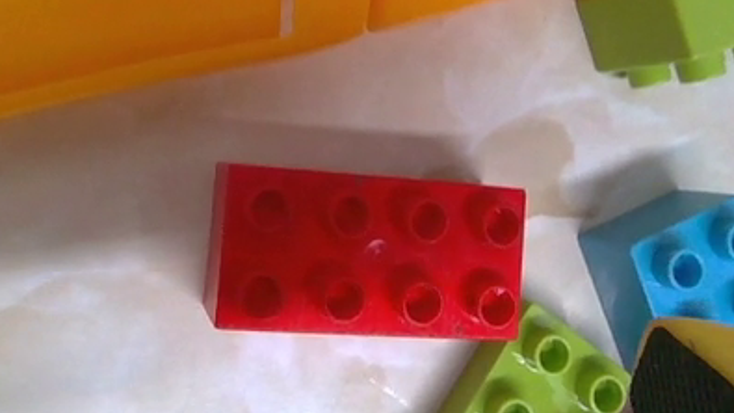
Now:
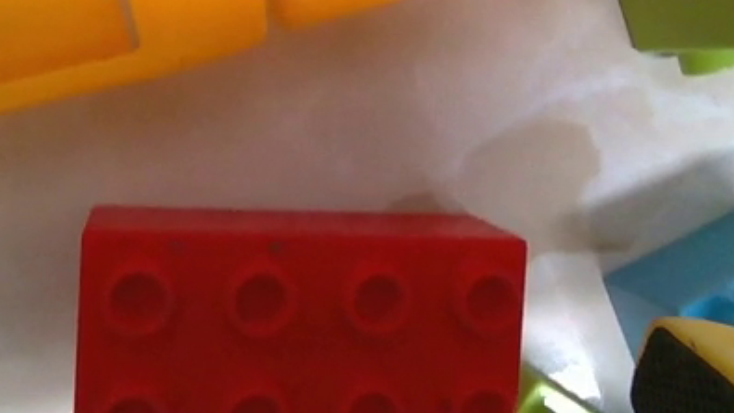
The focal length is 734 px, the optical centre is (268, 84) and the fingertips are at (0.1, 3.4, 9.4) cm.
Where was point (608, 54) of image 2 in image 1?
[579, 74]
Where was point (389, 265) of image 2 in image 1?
[437, 197]
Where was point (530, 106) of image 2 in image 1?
[525, 108]
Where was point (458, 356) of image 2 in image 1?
[481, 266]
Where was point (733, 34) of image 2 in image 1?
[662, 54]
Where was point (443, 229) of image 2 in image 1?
[469, 182]
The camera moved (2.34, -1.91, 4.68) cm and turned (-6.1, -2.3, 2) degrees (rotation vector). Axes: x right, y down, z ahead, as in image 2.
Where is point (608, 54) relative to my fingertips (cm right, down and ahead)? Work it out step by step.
In image 1: (579, 74)
Lens distortion: small
With the camera's turn undone = (579, 74) rotated by (6.1, 2.3, -2) degrees = (615, -17)
Shift in y = -17 - 54 = -71 px
Pixels from centre = -17 - 84 = -101 px
Depth = (focal length * move down - pixels from centre * move ahead) / shift = (734 * (-1.91) - (-101) * 4.68) / (-71) = (-1401.94 - (-472.68)) / (-71) = -929.26 / (-71) = 13.1 cm
Right of the camera = (x - centre x) * depth / focal length = (608 - 268) * 13.1 / 734 = 6.1 cm
Down from the camera = (y - centre y) * depth / focal length = (54 - 84) * 13.1 / 734 = -0.5 cm
From the fingertips = (right, down, depth) - fingertips = (6.1, -0.5, 13.1) - (0.1, 3.4, 9.4) = (6.0, -3.9, 3.7) cm
Between the fingers? no
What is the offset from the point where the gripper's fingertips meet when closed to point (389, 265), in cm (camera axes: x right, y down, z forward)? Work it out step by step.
In image 1: (437, 197)
Lens distortion: small
With the camera's turn undone = (437, 197) rotated by (6.1, 2.3, -2) degrees = (469, 112)
Shift in y = 112 - 265 = -153 px
Pixels from centre = 112 - 84 = 28 px
Depth = (focal length * move down - pixels from centre * move ahead) / shift = (734 * (-1.91) - 28 * 4.68) / (-153) = (-1401.94 - 131.04) / (-153) = -1532.98 / (-153) = 10.0 cm
Right of the camera = (x - centre x) * depth / focal length = (389 - 268) * 10.0 / 734 = 1.6 cm
Down from the camera = (y - centre y) * depth / focal length = (265 - 84) * 10.0 / 734 = 2.5 cm
From the fingertips = (right, down, depth) - fingertips = (1.6, 2.5, 10.0) - (0.1, 3.4, 9.4) = (1.5, -0.9, 0.6) cm
Between the fingers? maybe
